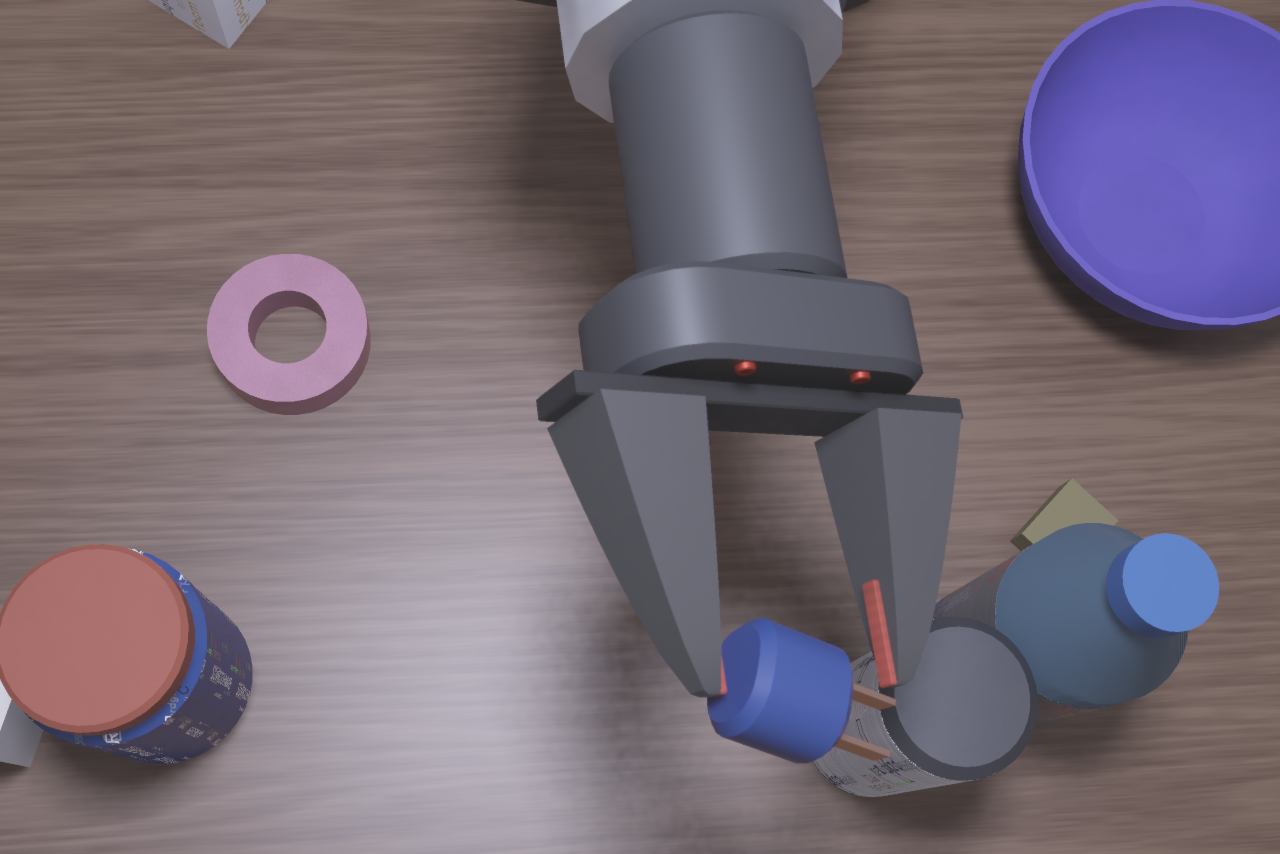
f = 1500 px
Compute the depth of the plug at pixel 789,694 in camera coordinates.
33.4 centimeters
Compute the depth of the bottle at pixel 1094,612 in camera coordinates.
47.4 centimeters
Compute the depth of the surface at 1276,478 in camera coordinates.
66.1 centimeters
